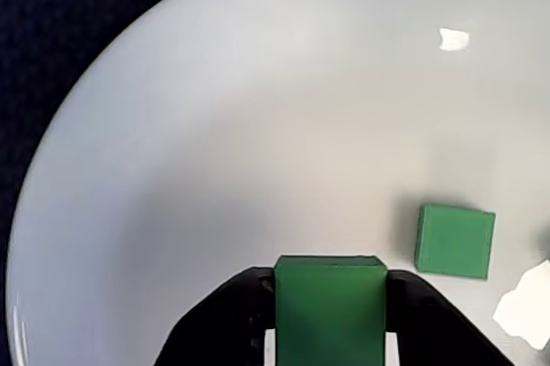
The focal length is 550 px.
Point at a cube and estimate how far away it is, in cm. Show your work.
Pixel: (454, 235)
Endpoints: (450, 274), (458, 207)
Apparent span = √((458 − 450)² + (274 − 207)²) = 67 px
True span ≈ 2.2 cm
Distance = focal length × true span ÷ apparent span = 550 × 2.2 ÷ 67 = 18.1 cm
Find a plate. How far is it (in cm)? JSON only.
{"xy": [323, 88], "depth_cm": 18.1}
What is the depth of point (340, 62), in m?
0.176
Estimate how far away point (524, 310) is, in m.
0.177
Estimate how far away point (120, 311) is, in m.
0.172
